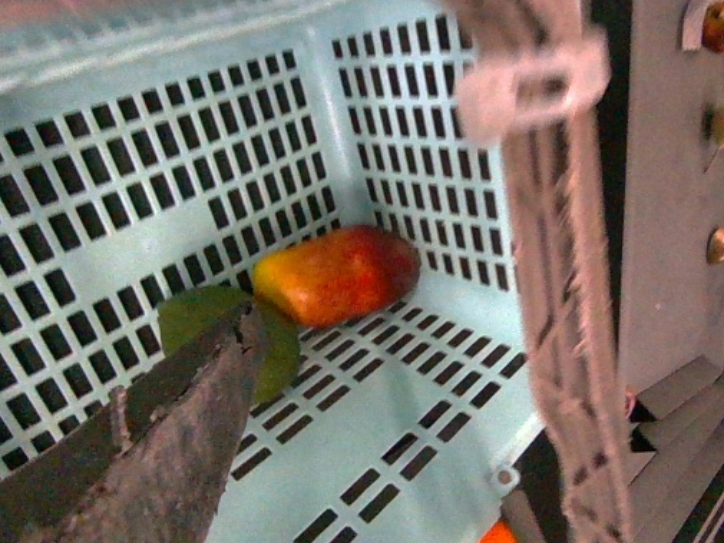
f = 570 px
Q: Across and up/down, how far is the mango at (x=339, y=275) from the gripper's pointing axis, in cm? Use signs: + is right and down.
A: -7.4, 15.7
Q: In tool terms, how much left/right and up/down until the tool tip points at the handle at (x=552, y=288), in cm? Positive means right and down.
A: 1.0, -0.4
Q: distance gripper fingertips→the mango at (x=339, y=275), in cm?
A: 28.2
